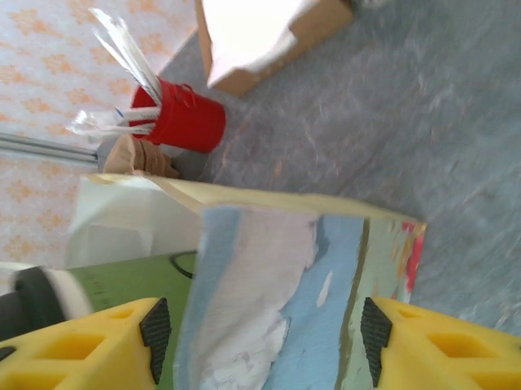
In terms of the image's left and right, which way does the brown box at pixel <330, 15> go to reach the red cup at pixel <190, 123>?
Left.

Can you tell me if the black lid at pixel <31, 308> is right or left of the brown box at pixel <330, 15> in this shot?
Left.

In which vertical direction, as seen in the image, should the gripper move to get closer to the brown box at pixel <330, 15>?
Up.

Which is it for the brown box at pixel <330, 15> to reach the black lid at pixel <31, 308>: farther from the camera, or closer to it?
Closer.

